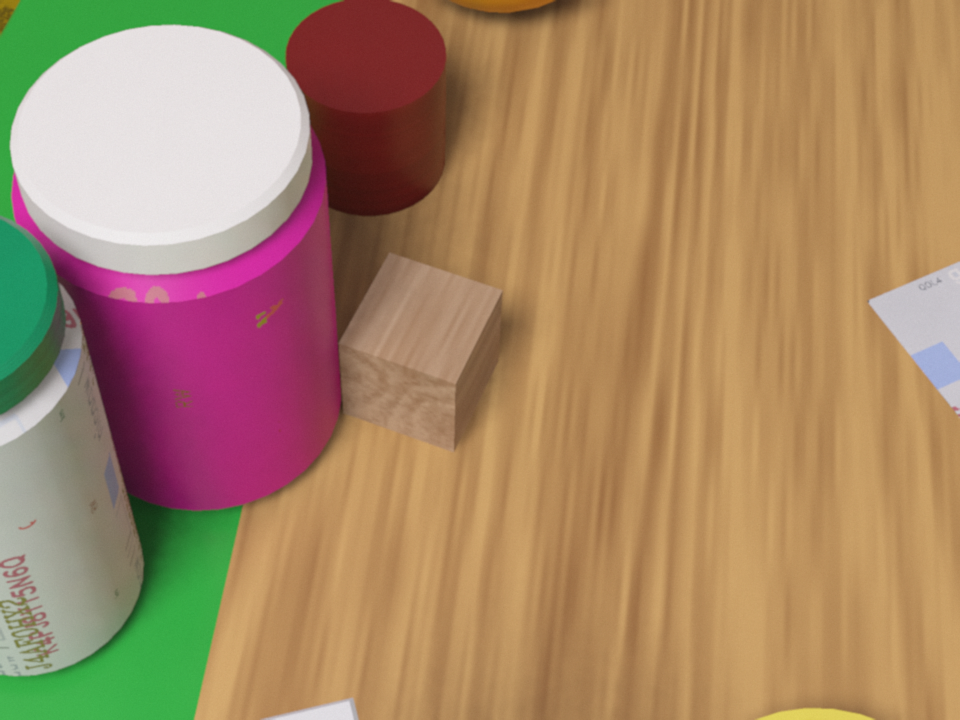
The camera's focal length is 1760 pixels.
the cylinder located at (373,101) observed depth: 537 mm
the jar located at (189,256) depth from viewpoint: 415 mm
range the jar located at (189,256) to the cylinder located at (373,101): 139 mm
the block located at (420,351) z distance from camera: 499 mm
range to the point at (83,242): 414 mm
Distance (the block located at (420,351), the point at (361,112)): 83 mm
